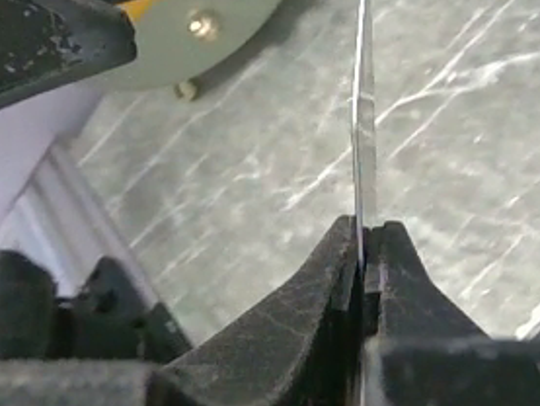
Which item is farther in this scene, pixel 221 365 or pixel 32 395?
pixel 221 365

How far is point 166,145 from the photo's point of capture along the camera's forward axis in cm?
65.6

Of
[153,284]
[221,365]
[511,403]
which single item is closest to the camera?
[511,403]

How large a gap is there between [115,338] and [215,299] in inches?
2.82

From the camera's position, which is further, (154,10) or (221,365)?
(154,10)

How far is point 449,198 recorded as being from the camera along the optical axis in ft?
1.395

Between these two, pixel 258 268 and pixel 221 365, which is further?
pixel 258 268

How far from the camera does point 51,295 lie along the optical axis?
515 millimetres

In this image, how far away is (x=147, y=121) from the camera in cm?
69.1

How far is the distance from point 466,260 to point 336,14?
0.227 metres

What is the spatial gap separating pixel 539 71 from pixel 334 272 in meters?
0.334

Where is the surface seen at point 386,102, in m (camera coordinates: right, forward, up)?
(0.075, 0.483, 0.064)

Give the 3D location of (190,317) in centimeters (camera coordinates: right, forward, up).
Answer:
(-5.4, 56.3, -7.9)

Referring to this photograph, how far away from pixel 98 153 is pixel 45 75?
21.52 inches

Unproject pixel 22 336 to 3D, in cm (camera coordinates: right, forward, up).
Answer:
(-14.2, 48.5, -7.7)

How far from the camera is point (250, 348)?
0.287 feet

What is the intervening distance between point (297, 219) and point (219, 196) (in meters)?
0.090

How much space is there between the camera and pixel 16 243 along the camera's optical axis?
780mm

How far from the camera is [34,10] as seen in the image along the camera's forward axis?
0.627 feet

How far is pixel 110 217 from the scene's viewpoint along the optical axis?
0.683 metres

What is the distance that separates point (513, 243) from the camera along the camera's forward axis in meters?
0.387

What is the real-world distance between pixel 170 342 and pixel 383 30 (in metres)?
0.262

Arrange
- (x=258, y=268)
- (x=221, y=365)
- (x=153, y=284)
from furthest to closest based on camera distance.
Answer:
1. (x=153, y=284)
2. (x=258, y=268)
3. (x=221, y=365)
